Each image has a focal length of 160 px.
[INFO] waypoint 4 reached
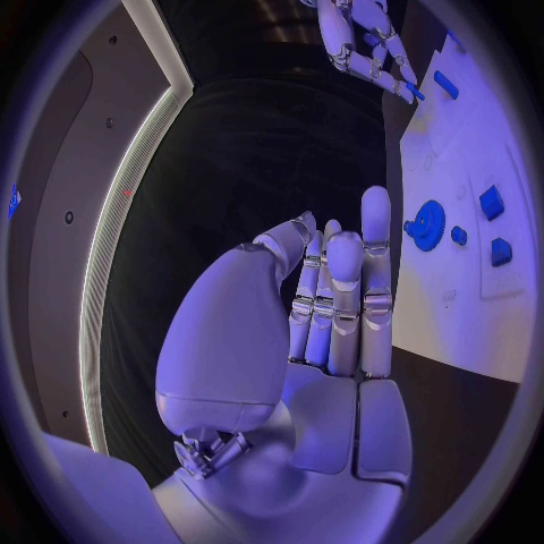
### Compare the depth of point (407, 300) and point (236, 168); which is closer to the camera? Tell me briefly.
Closer: point (407, 300)

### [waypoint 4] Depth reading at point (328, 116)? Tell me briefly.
Point (328, 116) sits about 68cm away.

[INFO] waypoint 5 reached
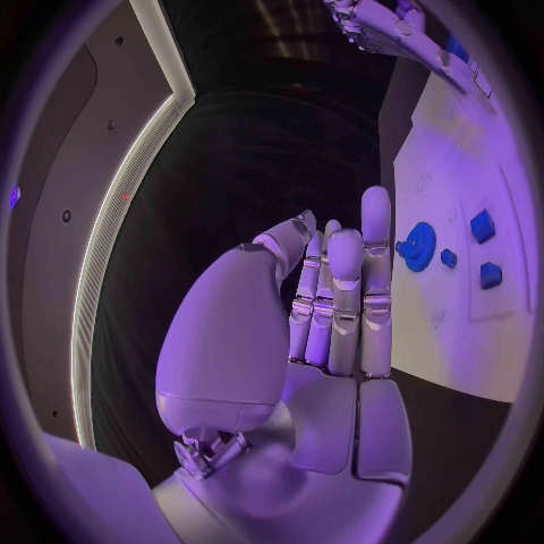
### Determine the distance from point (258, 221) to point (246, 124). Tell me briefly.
That's roughly 61cm.

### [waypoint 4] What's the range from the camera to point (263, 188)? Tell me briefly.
Somewhere near 73cm.

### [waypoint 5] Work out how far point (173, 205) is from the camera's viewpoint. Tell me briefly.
The camera is 84cm from point (173, 205).

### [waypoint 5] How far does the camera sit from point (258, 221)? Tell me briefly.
74cm.

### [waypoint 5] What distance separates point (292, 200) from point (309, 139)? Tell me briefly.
The distance is about 34cm.

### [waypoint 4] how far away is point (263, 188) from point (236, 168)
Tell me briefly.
Around 21cm.

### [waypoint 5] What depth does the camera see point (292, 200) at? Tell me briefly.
Approximately 73cm.

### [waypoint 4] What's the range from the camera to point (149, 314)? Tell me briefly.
The depth is 77cm.

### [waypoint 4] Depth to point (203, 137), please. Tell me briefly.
It's 86cm away.

